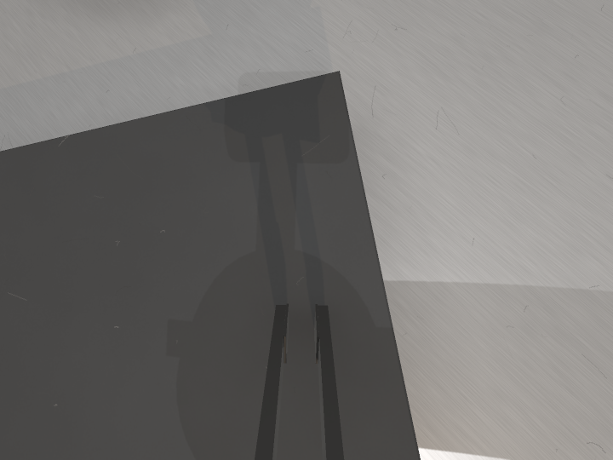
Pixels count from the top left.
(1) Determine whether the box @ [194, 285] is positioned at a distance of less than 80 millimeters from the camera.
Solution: nope
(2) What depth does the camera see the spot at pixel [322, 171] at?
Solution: about 122 millimeters
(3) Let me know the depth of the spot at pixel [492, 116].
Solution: about 149 millimeters
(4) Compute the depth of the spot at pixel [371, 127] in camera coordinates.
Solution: about 156 millimeters
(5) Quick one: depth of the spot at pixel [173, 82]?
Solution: about 176 millimeters
